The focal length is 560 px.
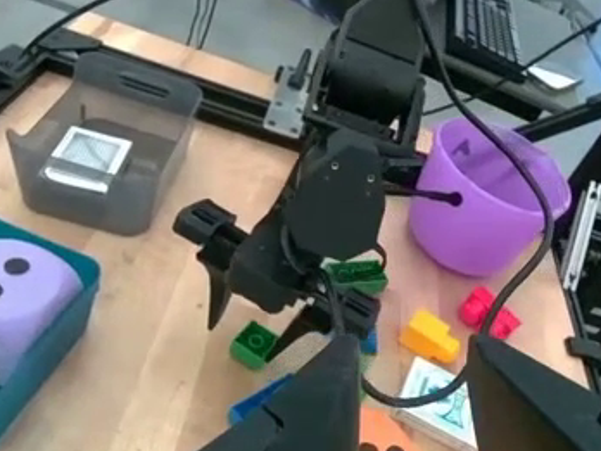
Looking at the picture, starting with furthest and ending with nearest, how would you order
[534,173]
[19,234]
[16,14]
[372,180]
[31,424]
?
1. [16,14]
2. [534,173]
3. [19,234]
4. [31,424]
5. [372,180]

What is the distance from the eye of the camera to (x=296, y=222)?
0.35 m

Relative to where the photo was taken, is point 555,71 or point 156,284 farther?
point 555,71

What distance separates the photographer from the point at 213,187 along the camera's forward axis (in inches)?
26.49

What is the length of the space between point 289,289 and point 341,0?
3053mm

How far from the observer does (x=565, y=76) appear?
1.05 meters

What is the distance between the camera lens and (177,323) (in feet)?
1.72

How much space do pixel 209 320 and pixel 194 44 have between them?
7.776ft

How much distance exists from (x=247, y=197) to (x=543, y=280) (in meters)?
0.40

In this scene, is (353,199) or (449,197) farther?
(449,197)

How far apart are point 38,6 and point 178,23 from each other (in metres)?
0.57

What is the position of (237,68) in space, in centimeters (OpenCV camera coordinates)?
(-9.4, -24.0, 88.7)

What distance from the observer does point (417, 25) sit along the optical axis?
39.8cm

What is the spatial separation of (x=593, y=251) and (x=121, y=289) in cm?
66.7

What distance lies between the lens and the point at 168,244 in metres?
0.59

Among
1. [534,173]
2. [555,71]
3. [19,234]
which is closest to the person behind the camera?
[19,234]

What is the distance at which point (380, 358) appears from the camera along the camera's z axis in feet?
1.81

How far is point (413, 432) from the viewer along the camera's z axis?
500mm

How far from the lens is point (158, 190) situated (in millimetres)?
569

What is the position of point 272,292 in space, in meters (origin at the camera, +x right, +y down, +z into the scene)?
(-0.019, 0.047, 0.394)

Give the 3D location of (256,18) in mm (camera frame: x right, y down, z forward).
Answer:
(-221, -1083, 3028)

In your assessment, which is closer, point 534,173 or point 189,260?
point 189,260

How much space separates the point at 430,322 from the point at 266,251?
0.799 ft
